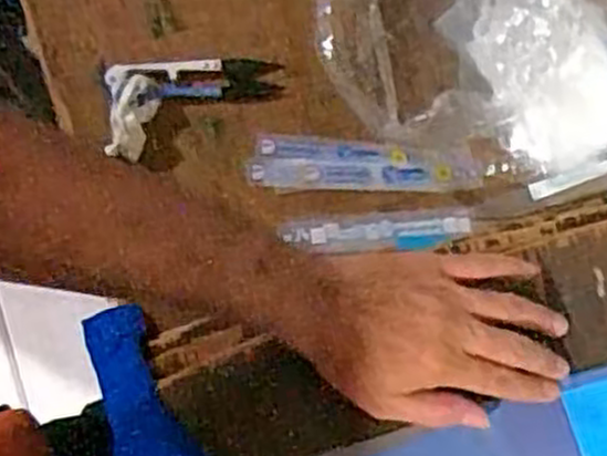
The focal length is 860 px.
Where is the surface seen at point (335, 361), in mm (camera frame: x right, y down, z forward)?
(19, 79, 513)

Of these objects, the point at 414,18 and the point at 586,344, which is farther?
the point at 414,18

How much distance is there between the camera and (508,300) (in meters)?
0.53

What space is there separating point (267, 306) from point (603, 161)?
0.938 feet

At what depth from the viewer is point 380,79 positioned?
623 mm

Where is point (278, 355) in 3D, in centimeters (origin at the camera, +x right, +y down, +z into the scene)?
(-1.6, 8.2, 55.0)

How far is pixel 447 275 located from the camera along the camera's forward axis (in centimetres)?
53.0

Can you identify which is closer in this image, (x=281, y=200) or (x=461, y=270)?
(x=461, y=270)

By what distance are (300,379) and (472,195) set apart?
0.18 meters

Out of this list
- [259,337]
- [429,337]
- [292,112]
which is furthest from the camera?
[292,112]

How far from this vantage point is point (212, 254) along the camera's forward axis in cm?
45.9

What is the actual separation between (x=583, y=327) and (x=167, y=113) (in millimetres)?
315

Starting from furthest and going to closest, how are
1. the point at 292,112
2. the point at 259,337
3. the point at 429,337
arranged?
the point at 292,112 → the point at 259,337 → the point at 429,337

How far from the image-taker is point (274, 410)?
543 millimetres

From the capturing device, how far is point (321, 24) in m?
0.61

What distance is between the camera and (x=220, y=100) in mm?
610

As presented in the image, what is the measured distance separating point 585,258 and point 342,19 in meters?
0.23

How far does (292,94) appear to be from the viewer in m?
0.61

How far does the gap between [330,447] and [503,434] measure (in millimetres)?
109

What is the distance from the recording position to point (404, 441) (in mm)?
536

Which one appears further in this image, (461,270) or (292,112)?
(292,112)

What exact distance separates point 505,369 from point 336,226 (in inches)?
6.04

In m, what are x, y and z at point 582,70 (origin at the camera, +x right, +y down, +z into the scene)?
(0.199, -0.112, 0.624)
